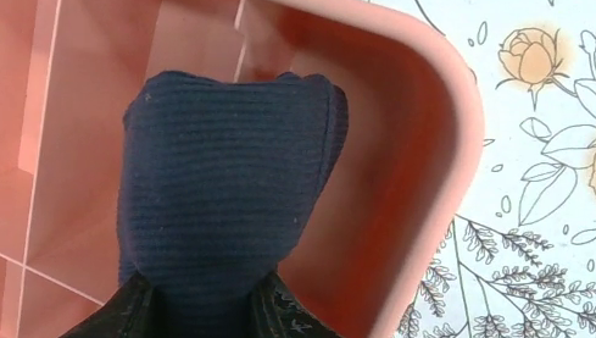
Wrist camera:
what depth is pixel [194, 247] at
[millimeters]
115 mm.
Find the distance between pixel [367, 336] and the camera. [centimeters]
Approximately 14.4 cm.
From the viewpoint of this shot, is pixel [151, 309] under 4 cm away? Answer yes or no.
no
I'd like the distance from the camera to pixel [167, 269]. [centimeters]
11.4 cm, roughly.
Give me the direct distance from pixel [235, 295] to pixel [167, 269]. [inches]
Close to 0.7 in.
